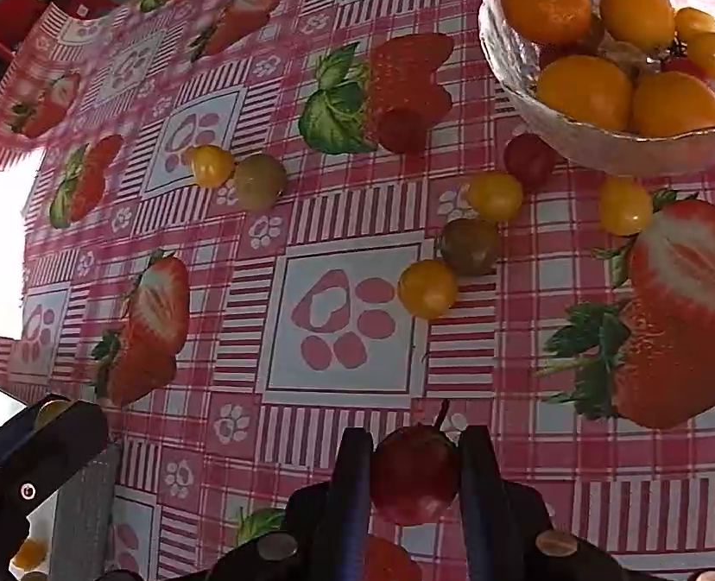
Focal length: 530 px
Can you tell how far pixel 482,72 is from the camera?
(A) 3.0 cm
(B) 23.1 cm
(C) 11.7 cm
(D) 5.9 cm
B
More than 7 cm between the camera and pixel 655,403?
(A) Yes
(B) No
A
Which object lies further away from the lens, pixel 2,84 or pixel 507,53?
(A) pixel 2,84
(B) pixel 507,53
A
Can you measure pixel 2,84 to pixel 655,403?
(A) 12.6 cm
(B) 27.4 cm
(C) 5.8 cm
(D) 59.5 cm
D
What is the depth value of pixel 529,466?
(A) 16.1 cm
(B) 11.1 cm
A
what depth is pixel 261,258 at
(A) 24.9 cm
(B) 17.2 cm
A
